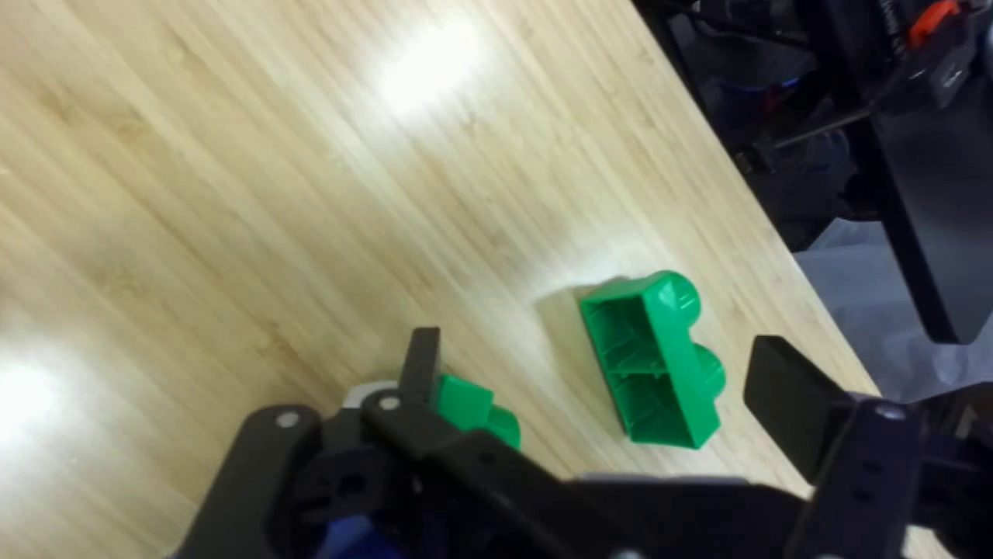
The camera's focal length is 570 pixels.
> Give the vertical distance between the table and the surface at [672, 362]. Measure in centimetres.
Its height is 3.1 centimeters.
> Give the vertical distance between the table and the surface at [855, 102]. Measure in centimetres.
Its height is 1.7 centimeters.
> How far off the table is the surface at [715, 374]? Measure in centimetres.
It's 2.4 centimeters up.
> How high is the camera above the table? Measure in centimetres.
The camera is at 17.8 centimeters.
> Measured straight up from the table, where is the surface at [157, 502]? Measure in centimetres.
Its height is 0.0 centimeters.
